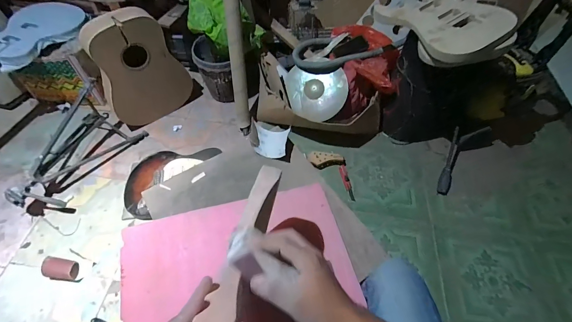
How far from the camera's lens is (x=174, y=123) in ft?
4.670

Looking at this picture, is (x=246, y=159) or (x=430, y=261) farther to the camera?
(x=430, y=261)

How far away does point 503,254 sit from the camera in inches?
43.99

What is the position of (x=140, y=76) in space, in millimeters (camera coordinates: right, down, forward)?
(-627, -367, 1223)

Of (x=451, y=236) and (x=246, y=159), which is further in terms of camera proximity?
(x=451, y=236)

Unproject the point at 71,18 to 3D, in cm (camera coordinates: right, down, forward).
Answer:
(-99.1, -65.8, 131.0)

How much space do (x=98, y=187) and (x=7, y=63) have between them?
609mm

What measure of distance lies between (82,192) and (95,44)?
0.601m

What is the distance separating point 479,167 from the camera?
49.93 inches

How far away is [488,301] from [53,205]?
1.705 metres

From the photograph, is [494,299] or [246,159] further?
[494,299]

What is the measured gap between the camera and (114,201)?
1.192 meters

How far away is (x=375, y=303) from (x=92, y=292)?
97.0 centimetres

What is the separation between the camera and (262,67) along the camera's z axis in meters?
1.324

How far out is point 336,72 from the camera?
1234 millimetres

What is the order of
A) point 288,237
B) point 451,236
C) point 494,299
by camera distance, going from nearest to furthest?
point 288,237 < point 494,299 < point 451,236

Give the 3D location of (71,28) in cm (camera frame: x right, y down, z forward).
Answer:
(-96.7, -59.7, 127.9)

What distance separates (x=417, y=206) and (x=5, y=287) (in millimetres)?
1577

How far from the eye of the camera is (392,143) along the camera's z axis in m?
1.376

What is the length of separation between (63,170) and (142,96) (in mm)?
459

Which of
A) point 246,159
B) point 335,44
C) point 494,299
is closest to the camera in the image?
point 246,159

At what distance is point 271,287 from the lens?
329mm

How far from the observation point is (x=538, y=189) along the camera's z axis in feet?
4.353
